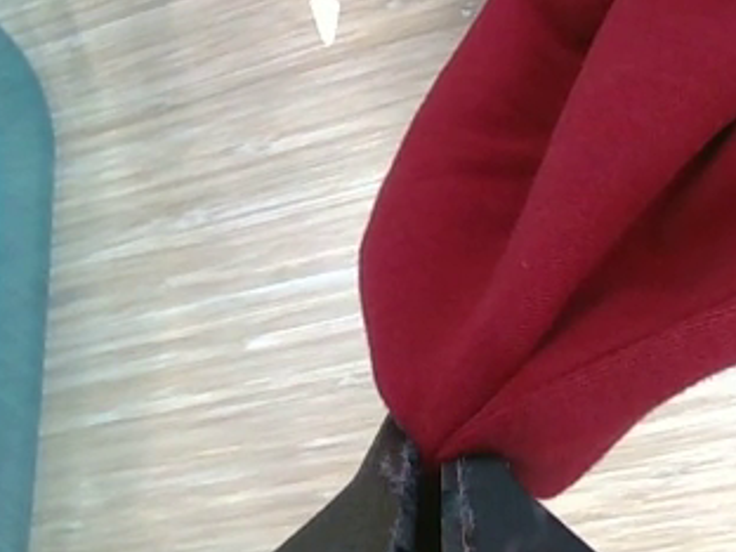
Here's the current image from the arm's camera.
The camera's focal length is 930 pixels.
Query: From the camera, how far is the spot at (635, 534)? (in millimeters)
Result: 330 mm
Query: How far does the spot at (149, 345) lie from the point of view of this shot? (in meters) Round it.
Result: 0.36 m
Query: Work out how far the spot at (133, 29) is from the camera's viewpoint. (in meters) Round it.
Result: 0.33 m
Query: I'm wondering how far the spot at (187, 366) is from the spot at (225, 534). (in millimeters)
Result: 73 mm
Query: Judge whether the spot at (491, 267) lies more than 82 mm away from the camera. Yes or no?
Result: yes
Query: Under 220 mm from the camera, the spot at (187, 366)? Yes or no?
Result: no
